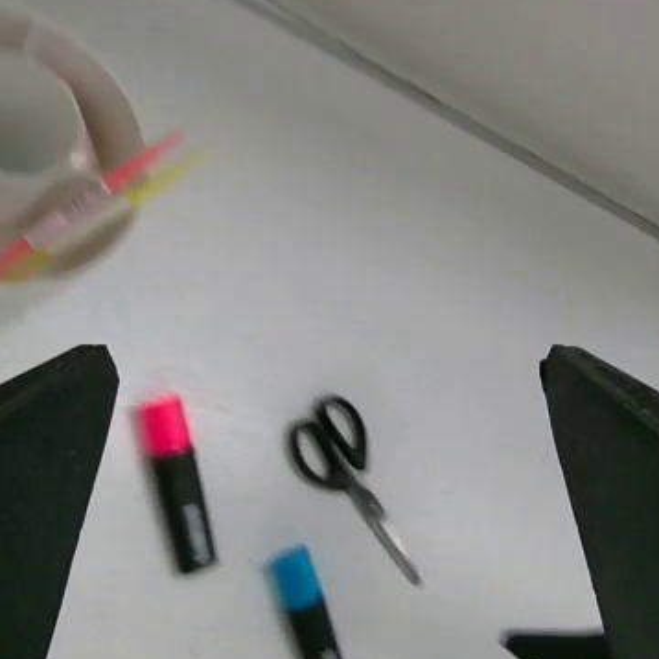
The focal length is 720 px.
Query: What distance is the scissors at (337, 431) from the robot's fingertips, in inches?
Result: 15.2 inches
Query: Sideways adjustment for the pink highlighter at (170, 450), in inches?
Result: left: 4.2 inches
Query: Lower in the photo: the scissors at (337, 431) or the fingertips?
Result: the scissors at (337, 431)
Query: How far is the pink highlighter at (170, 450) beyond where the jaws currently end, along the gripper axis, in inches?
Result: 4.4 inches
